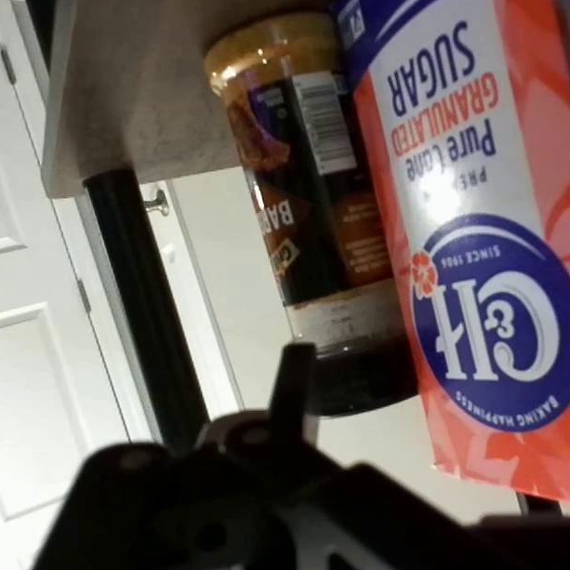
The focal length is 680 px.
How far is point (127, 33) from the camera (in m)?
0.211
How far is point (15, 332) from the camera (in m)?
2.086
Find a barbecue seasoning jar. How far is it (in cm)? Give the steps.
Position in the image: (315, 218)
Endpoints: (262, 19), (371, 409)
Size in the image = sqrt((371 - 262)^2 + (409 - 19)^2) = 405 px
Real size ≈ 13.8 cm
Distance from the camera = focal length * real size / size in the image = 680 * 13.8 / 405 = 23.2 cm
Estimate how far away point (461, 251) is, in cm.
19.5
